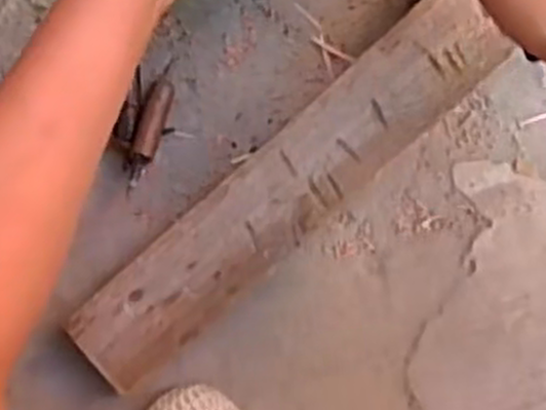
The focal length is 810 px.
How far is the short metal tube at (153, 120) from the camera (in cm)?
62.7
